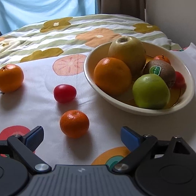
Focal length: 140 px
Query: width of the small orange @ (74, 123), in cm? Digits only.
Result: 3.7
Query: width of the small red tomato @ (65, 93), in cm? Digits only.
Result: 3.6
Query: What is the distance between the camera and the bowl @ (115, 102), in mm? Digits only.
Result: 162
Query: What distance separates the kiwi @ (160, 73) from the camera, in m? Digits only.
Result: 0.176
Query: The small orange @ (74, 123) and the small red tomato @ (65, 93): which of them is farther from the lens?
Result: small red tomato
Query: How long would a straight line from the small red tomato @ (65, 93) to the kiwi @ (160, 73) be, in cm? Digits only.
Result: 14.9
